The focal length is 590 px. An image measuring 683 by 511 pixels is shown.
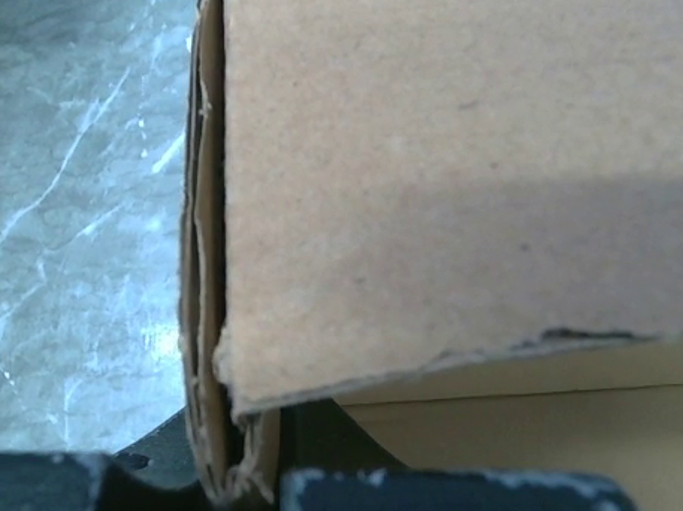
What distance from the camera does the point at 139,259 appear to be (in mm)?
263

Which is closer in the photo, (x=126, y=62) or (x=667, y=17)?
(x=667, y=17)

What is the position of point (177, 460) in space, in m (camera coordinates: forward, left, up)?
(0.074, 0.021, -0.027)

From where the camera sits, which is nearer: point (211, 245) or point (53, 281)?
point (211, 245)

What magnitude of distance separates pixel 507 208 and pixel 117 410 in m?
0.224

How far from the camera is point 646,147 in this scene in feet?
0.244

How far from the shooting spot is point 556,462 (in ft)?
0.728

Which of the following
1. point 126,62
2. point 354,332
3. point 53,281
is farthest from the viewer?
point 126,62

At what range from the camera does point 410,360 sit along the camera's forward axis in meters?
0.064

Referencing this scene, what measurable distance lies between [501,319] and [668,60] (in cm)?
4.3

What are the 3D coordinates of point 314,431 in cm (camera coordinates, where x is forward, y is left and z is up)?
(8.7, 0.4, -2.7)

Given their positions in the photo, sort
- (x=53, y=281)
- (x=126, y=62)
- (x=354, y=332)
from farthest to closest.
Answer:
(x=126, y=62) → (x=53, y=281) → (x=354, y=332)

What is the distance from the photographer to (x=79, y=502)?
31mm

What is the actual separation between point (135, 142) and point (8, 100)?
0.242 ft

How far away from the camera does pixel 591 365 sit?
0.209m

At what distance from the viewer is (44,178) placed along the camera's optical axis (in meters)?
0.276

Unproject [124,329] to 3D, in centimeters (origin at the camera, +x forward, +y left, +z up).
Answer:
(25.6, 9.8, -3.3)

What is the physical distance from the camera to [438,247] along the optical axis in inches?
2.75

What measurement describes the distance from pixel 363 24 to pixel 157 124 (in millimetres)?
219

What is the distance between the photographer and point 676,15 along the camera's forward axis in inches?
3.23

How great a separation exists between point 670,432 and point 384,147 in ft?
0.690

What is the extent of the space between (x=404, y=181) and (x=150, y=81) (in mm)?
247

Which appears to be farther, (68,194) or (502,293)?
(68,194)
